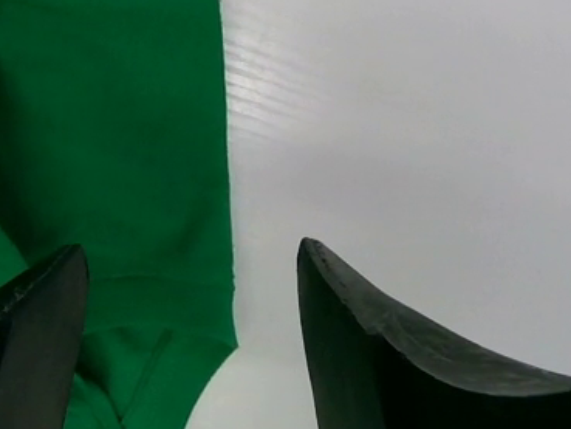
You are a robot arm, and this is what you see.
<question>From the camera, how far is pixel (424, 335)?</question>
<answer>9.2 centimetres</answer>
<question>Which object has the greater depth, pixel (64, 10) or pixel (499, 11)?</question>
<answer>Pixel (499, 11)</answer>
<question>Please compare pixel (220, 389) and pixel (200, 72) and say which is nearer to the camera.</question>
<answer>Pixel (200, 72)</answer>
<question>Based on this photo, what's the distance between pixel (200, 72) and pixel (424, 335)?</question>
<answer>14.1 centimetres</answer>
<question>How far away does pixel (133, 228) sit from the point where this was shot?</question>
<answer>21.4 centimetres</answer>
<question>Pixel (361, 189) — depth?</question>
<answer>24.3 centimetres</answer>
